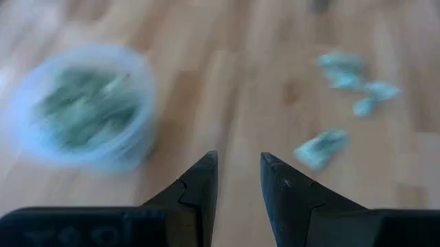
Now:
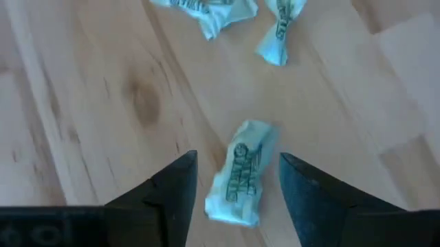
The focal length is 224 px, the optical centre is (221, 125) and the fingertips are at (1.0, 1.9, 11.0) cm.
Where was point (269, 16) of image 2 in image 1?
[366, 94]
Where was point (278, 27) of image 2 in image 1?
[369, 100]
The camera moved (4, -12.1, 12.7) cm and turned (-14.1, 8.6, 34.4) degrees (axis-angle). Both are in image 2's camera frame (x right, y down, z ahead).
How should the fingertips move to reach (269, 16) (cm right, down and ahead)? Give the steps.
Same point in image 1: (366, 94)
Lens distortion: small
With the camera's turn undone = (366, 94) rotated by (14.1, -8.6, -34.4) degrees = (277, -30)
Disparity in y = -30 - 16 = -46 px
Pixels from centre = -30 - 125 = -155 px
Depth = (focal length * move down - pixels from centre * move ahead) / disparity = (224 * (-12.1) - (-155) * 12.7) / (-46) = (-2710.4 - (-1968.5)) / (-46) = -741.9 / (-46) = 16.1 cm
Right of the camera ~ 3.5 cm
Down from the camera ~ -8.0 cm
From the fingertips = (right, down, depth) - fingertips = (3.5, -8.0, 16.1) - (1.0, 1.9, 11.0) = (2.5, -9.9, 5.1) cm
Between the fingers? no
